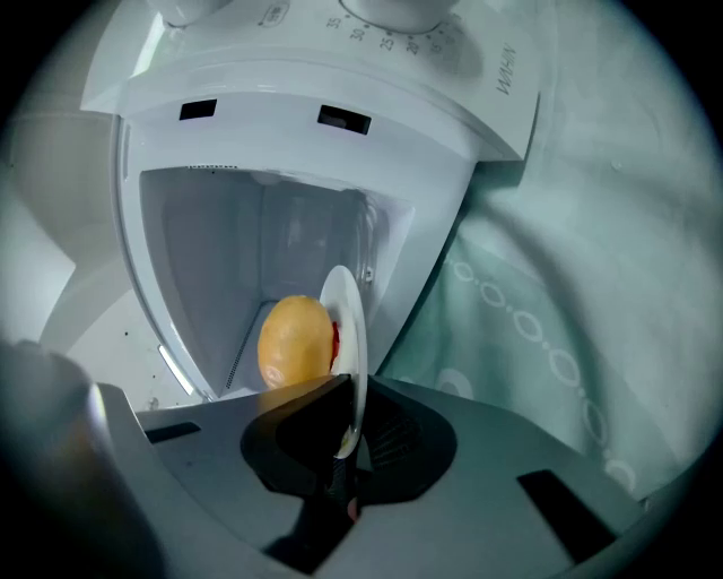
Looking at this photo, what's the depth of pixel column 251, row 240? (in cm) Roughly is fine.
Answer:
Approximately 28 centimetres.
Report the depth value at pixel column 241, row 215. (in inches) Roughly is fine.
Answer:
Approximately 9 inches.
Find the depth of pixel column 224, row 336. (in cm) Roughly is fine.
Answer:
Approximately 22 centimetres.
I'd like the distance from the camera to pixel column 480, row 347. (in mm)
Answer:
Approximately 88 millimetres.
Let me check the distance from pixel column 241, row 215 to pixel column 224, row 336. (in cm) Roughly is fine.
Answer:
Approximately 19 centimetres.
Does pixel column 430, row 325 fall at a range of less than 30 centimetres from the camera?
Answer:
Yes.
